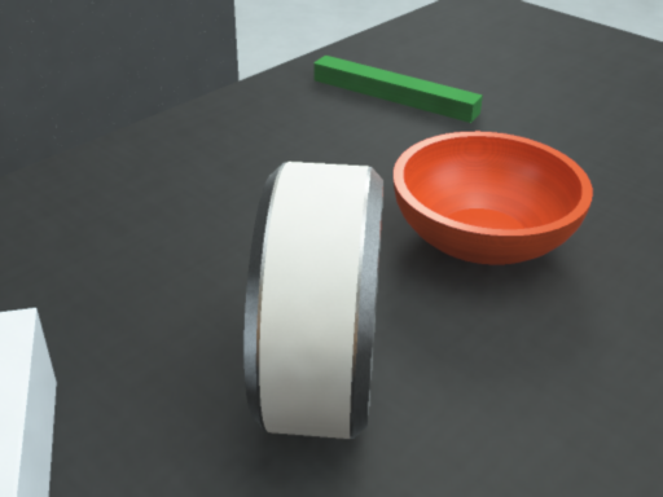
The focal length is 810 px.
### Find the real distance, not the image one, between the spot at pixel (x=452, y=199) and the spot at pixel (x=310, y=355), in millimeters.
170 mm

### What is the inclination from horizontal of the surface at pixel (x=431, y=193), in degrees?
45 deg

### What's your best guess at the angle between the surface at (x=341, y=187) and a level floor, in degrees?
0 deg

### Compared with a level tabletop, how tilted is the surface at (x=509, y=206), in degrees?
35 deg

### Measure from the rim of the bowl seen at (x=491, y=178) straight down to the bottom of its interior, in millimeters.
27 mm

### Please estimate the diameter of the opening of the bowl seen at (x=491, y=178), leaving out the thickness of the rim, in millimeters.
74 mm

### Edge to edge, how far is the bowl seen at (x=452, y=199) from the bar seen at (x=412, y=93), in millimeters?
72 mm

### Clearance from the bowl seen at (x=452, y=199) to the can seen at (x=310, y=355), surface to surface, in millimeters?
33 mm

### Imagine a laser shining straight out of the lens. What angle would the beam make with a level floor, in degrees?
37 deg

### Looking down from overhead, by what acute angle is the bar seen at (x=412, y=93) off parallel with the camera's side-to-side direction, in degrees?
31 deg

